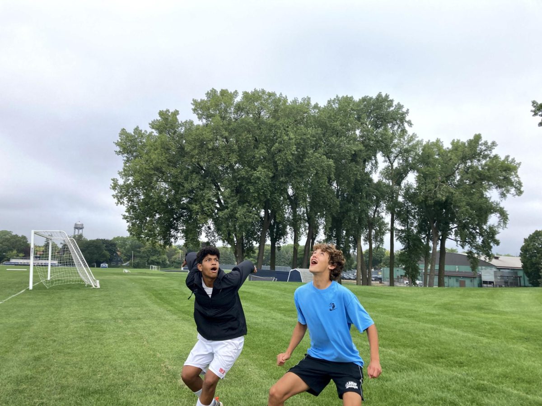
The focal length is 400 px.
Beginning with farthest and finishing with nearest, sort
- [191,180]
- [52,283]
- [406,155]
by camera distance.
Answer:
[406,155] > [191,180] > [52,283]

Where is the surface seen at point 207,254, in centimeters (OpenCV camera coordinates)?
(-76, 62, 475)

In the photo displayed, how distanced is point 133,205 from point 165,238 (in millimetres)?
4697

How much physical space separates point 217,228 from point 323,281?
34974mm

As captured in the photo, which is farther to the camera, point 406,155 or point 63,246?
point 406,155

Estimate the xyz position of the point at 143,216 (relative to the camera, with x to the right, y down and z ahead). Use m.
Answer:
(-12.80, 1.39, 39.78)

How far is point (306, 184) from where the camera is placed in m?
40.0

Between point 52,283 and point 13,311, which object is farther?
point 52,283

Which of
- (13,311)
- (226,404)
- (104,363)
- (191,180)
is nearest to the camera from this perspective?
(226,404)

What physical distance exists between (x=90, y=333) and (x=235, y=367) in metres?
5.28

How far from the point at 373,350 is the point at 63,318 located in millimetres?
12491

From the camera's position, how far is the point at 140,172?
125 feet

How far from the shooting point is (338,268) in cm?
418

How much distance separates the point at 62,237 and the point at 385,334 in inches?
907

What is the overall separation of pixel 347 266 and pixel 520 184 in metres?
25.1

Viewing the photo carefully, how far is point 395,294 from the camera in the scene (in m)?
23.6

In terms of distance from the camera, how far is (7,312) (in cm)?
1401

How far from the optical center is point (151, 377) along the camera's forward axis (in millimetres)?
6973

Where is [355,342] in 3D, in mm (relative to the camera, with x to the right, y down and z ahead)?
(2110, 3482, 9844)

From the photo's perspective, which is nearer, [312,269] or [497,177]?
[312,269]

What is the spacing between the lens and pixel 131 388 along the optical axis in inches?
250

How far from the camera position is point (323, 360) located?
13.0 feet

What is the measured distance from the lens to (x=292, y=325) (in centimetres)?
1213
